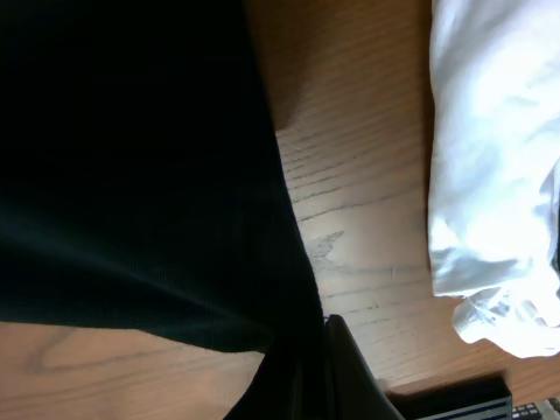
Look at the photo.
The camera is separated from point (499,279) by 0.210 meters.
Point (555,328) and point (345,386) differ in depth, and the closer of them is point (345,386).
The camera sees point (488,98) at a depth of 0.150 meters.
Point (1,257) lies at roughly 0.223 meters from the camera.
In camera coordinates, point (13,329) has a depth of 0.285 meters.
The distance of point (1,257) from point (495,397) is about 0.388 meters.
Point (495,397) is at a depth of 0.322 meters.
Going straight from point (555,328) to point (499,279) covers 0.072 meters.
